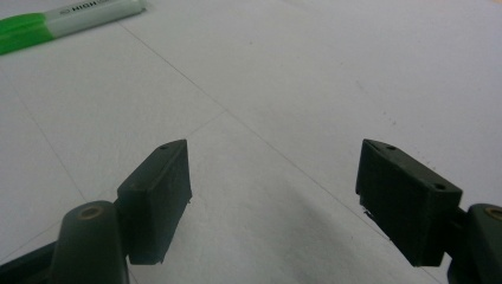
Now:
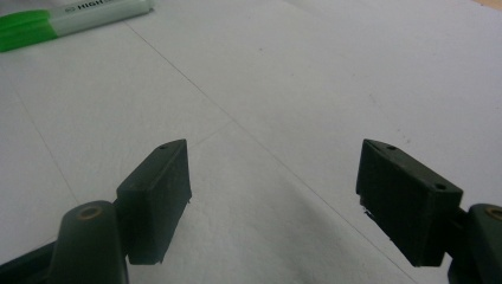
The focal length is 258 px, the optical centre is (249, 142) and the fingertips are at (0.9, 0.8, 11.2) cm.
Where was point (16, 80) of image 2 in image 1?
[16, 80]
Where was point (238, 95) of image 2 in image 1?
[230, 86]
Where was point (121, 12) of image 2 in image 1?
[114, 12]
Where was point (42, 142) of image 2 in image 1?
[42, 137]
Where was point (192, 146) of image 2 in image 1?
[187, 135]
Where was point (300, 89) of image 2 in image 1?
[290, 79]
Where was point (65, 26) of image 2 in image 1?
[61, 28]
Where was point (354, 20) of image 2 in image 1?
[341, 12]
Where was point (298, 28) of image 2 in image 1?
[287, 22]
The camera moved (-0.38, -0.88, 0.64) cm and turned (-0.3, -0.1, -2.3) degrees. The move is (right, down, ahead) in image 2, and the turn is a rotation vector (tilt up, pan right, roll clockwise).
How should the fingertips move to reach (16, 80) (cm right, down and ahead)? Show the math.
In image 1: (16, 80)
Lens distortion: small
Corrected for the turn = (16, 80) rotated by (0.3, 0.1, 2.3) degrees = (19, 69)
Parallax in y = 69 − 80 = -11 px
Pixels from centre = 69 − 142 = -73 px
Depth = (focal length × move down − pixels from centre × move ahead) / parallax = (258 × (-0.88) − (-73) × 0.64) / (-11) = (-227.04 − (-46.72)) / (-11) = -180.32 / (-11) = 16.4 cm
Right of the camera ≈ -15.0 cm
Down from the camera ≈ -4.0 cm
Offset = (right, down, depth) − fingertips = (-15.0, -4.0, 16.4) − (0.9, 0.8, 11.2) = (-15.9, -4.8, 5.2) cm
Between the fingers? no
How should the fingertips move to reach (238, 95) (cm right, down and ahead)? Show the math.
In image 1: (230, 86)
Lens distortion: small
Corrected for the turn = (230, 86) rotated by (0.3, 0.1, 2.3) degrees = (233, 84)
Parallax in y = 84 − 95 = -11 px
Pixels from centre = 84 − 142 = -58 px
Depth = (focal length × move down − pixels from centre × move ahead) / parallax = (258 × (-0.88) − (-58) × 0.64) / (-11) = (-227.04 − (-37.12)) / (-11) = -189.92 / (-11) = 17.3 cm
Right of the camera = (x − centre x) × depth / focal length = (238 − 249) × 17.3 / 258 = -0.7 cm
Down from the camera = (y − centre y) × depth / focal length = (95 − 142) × 17.3 / 258 = -3.2 cm
Offset = (right, down, depth) − fingertips = (-0.7, -3.2, 17.3) − (0.9, 0.8, 11.2) = (-1.6, -4.0, 6.1) cm
Between the fingers? no
